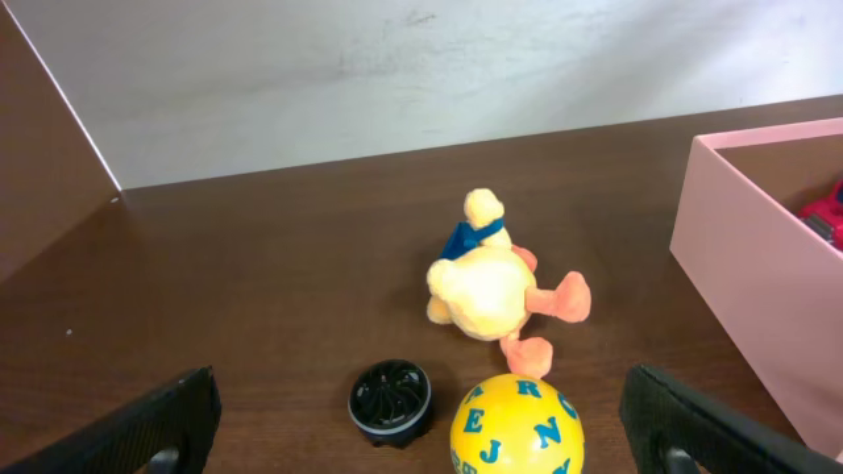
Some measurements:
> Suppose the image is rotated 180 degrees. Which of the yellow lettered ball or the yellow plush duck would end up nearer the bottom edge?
the yellow plush duck
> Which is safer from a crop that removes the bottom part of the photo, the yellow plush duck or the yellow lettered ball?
the yellow plush duck
